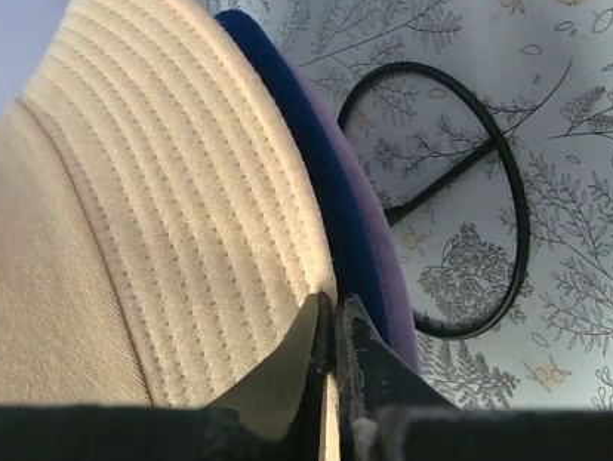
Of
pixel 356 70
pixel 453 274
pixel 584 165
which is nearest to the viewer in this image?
pixel 584 165

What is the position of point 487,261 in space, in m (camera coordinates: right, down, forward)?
(0.084, 0.014, 0.266)

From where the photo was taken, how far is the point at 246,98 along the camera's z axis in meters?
0.157

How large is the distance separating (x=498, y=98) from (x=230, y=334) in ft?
0.492

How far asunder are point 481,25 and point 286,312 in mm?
153

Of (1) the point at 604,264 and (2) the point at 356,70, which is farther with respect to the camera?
(2) the point at 356,70

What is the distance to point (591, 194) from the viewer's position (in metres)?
0.210

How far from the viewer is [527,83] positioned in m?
0.221

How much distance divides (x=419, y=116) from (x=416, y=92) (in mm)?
11

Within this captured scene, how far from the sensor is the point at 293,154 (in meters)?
0.149

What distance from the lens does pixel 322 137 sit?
0.517 feet

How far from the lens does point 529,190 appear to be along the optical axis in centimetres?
23.4

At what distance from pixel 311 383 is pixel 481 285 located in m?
0.202

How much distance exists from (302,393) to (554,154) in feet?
0.576

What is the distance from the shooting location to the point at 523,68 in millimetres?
222

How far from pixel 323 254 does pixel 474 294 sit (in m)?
0.157

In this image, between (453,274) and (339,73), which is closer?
(453,274)

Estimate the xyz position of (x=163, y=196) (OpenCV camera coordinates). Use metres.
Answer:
(-0.043, -0.010, 0.177)

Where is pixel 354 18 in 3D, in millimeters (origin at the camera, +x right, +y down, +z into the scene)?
(25, -111, 303)

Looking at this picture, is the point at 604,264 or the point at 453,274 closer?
the point at 604,264

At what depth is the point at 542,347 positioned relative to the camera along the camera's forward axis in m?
0.250

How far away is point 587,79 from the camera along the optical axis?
0.655ft

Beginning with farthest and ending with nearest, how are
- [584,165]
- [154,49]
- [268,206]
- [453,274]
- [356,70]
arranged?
[356,70], [453,274], [584,165], [154,49], [268,206]
